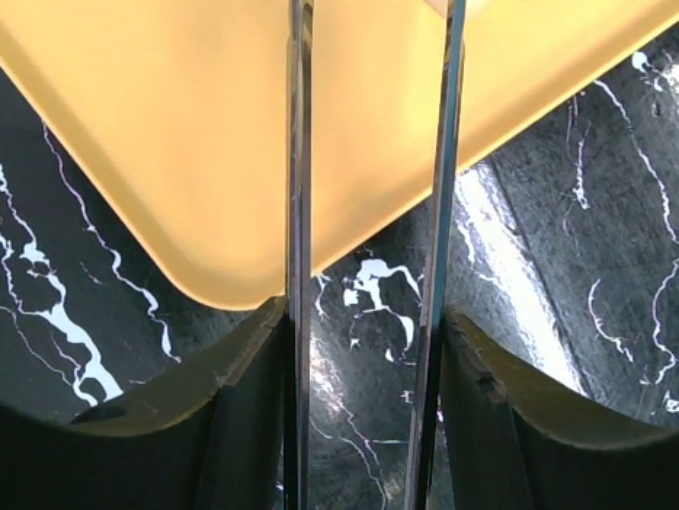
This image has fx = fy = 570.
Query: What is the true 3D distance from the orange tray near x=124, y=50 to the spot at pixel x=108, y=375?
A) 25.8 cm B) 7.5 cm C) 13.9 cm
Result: C) 13.9 cm
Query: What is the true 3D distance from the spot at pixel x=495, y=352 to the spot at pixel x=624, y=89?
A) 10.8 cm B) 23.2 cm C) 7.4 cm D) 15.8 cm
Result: D) 15.8 cm
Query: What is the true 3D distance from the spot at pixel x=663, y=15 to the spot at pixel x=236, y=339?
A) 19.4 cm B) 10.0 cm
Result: A) 19.4 cm
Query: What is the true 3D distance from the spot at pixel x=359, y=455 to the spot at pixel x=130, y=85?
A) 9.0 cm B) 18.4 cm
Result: B) 18.4 cm
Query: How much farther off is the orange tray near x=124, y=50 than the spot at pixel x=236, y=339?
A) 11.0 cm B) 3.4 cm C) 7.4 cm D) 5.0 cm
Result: A) 11.0 cm
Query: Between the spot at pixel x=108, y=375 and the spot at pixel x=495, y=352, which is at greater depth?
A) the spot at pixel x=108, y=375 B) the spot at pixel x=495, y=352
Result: A) the spot at pixel x=108, y=375
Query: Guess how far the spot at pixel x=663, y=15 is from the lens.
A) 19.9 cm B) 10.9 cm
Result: A) 19.9 cm
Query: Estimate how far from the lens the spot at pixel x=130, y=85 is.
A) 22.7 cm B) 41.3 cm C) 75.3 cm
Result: A) 22.7 cm
